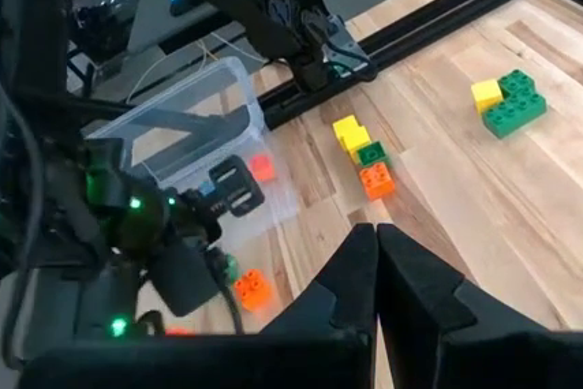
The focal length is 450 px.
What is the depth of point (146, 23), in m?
1.031
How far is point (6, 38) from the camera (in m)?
0.274
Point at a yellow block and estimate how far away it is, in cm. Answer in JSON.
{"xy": [485, 90], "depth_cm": 52.4}
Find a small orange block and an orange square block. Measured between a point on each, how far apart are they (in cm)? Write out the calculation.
Small orange block: pixel (251, 285), depth ≈ 48.4 cm
Orange square block: pixel (261, 163), depth ≈ 47.6 cm
Gap in the image plane ≈ 13.5 cm
Depth gap = 48.4 − 47.6 = 0.8 cm
Distance = √(gap in the image plane² + depth gap²) = √(13.5² + 0.8²) = 13.5 cm
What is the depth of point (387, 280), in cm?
8.6
